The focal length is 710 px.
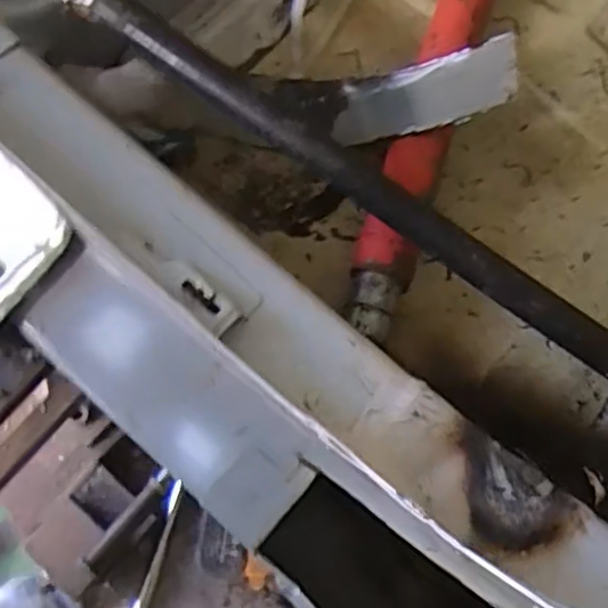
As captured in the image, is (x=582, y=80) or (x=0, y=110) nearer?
(x=0, y=110)

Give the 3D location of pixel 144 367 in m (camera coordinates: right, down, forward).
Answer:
(-0.086, 0.034, 0.383)

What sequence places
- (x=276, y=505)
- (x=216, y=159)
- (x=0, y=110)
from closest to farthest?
(x=276, y=505)
(x=0, y=110)
(x=216, y=159)

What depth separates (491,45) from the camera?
18.30 inches

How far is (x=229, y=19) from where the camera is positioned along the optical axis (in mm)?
586

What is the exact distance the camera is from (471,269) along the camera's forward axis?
0.420 metres

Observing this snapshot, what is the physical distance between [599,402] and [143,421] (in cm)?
29.1

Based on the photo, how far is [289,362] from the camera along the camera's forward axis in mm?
370

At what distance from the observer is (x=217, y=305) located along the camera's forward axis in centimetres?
36.0

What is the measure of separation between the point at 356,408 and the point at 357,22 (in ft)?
1.262

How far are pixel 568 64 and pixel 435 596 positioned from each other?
0.409 meters

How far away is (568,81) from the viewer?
55.1 centimetres

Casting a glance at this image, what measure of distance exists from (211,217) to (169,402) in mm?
106

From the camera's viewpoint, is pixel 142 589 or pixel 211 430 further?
pixel 142 589

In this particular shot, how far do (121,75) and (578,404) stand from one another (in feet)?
1.207

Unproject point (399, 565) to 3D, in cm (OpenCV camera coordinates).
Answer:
(6.1, 16.5, 45.5)

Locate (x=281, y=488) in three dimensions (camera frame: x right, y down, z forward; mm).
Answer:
(-11, 92, 360)

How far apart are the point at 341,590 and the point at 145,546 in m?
0.372

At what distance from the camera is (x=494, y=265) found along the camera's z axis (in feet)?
1.358

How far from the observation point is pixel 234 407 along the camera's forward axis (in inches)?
14.69

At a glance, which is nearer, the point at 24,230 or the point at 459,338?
the point at 24,230

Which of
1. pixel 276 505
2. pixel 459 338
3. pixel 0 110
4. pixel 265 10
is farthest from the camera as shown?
pixel 265 10

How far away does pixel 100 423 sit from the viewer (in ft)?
2.587
